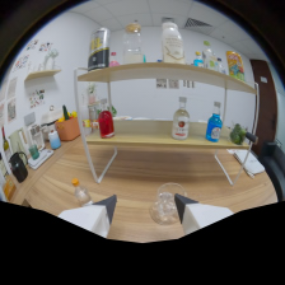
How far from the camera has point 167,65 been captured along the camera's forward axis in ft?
0.55

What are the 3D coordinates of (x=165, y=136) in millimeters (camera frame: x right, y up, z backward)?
(58, 16, -271)

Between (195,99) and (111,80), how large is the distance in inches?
75.59

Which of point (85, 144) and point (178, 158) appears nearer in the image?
point (85, 144)

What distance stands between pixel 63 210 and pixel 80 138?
1.916 feet

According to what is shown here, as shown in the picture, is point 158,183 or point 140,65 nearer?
point 140,65

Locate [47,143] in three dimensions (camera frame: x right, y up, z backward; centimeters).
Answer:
(-77.4, 0.1, -65.4)

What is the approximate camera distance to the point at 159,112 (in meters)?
2.02

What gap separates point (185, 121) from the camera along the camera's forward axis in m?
0.23

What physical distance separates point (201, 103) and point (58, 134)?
2203 millimetres

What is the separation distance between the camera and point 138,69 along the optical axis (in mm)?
189

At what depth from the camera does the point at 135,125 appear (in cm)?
36.7

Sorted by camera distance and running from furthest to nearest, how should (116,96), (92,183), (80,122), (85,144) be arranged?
(116,96), (92,183), (85,144), (80,122)

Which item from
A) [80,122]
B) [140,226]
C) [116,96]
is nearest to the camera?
[140,226]

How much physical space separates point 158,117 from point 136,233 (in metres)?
2.02

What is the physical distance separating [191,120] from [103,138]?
206.0cm

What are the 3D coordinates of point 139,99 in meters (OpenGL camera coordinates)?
(-0.060, 0.807, -1.958)

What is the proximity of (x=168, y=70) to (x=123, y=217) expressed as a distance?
36.0 cm

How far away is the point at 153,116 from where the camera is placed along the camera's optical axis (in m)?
2.06

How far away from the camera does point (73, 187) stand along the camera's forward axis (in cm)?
30.9

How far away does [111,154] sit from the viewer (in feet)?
1.67

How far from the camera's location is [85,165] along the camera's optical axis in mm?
425

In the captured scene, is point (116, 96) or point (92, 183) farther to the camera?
point (116, 96)
